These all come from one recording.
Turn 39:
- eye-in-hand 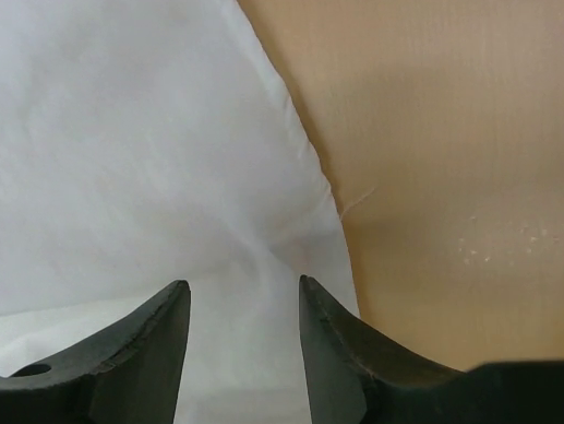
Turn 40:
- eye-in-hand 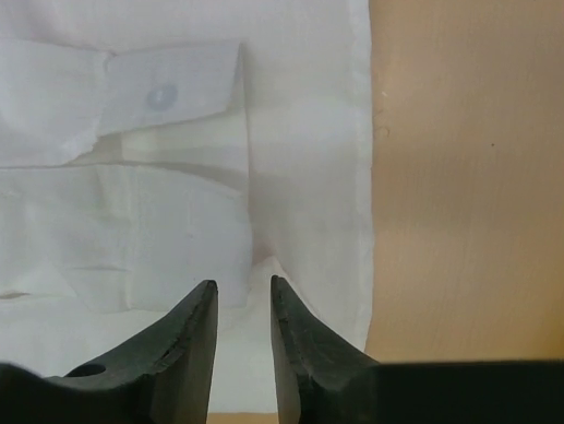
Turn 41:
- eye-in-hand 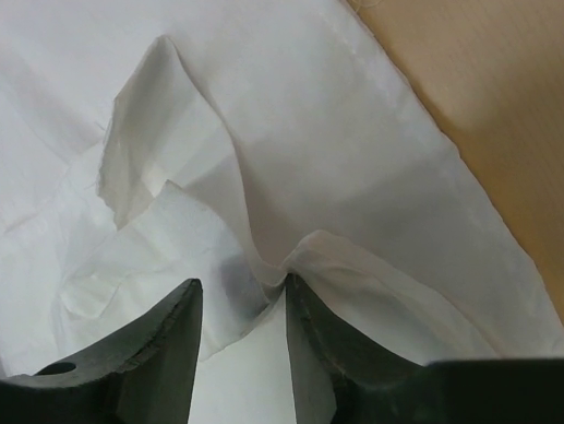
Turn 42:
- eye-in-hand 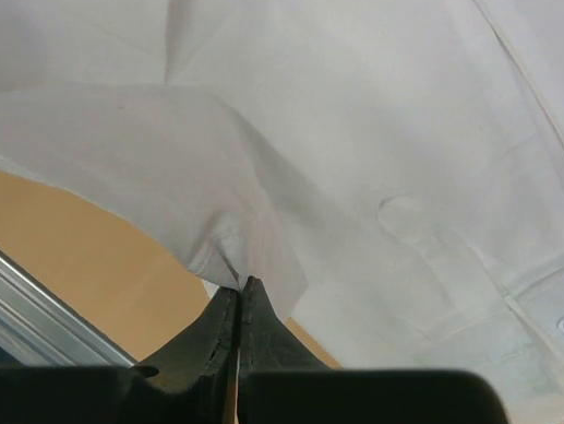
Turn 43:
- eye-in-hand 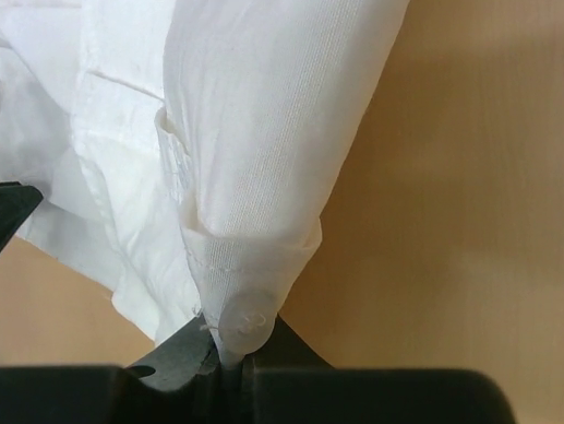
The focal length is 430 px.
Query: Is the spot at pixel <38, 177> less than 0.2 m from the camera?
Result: no
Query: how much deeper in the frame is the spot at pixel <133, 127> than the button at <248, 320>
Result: 0.124 m
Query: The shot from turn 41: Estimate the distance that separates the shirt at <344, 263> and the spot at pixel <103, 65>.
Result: 0.139 m
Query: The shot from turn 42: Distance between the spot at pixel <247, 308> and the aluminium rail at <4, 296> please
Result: 0.315 m
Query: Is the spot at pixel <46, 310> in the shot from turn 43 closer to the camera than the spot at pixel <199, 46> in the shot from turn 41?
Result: no
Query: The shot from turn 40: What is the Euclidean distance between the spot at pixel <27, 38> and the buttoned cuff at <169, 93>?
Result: 0.064 m
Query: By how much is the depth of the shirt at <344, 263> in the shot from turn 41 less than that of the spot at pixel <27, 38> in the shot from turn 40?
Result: 0.028 m
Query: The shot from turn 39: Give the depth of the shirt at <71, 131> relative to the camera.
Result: 0.186 m
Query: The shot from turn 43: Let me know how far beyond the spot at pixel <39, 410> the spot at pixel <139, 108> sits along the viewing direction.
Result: 0.190 m
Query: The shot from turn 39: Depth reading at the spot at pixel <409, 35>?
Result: 0.143 m
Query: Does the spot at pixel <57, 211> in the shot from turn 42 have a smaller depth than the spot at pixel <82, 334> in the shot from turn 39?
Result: no
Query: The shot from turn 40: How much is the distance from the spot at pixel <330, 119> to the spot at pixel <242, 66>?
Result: 0.044 m
